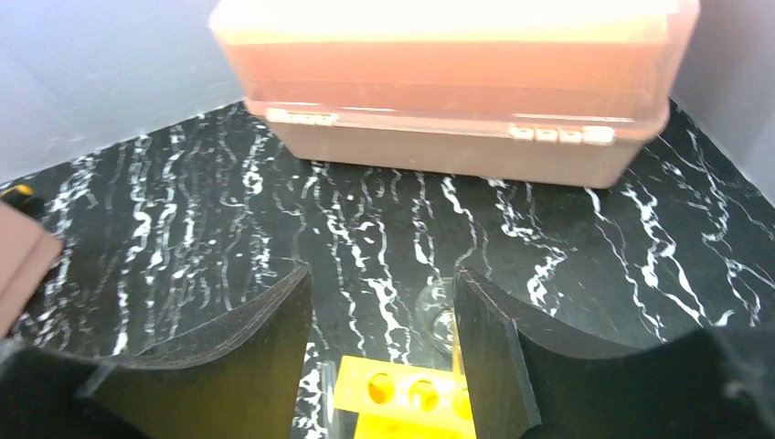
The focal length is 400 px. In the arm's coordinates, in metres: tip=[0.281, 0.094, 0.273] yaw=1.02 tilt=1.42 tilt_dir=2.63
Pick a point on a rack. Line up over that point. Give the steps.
Rack: at (411, 393)
Going straight down, the gripper lands at: (443, 384)
Offset right in the picture ≈ -0.015 m
Offset up in the picture ≈ -0.020 m
Picture right, in the arm's axes = (cos(yaw), sin(yaw)) = (cos(1.02), sin(1.02)) = (0.523, 0.852)
Picture up, in the arm's axes = (-sin(yaw), cos(yaw)) = (-0.852, 0.523)
Move = offset right × picture right + offset up × picture up = -0.015 × (0.523, 0.852) + (-0.020) × (-0.852, 0.523) = (0.009, -0.023) m
Target = tip + move = (0.281, 0.094) + (0.009, -0.023) = (0.290, 0.071) m
Distance to move = √(0.009² + (-0.023)²) = 0.025 m
Lined up already (within 0.02 m)? 0.025 ≥ 0.02, so no
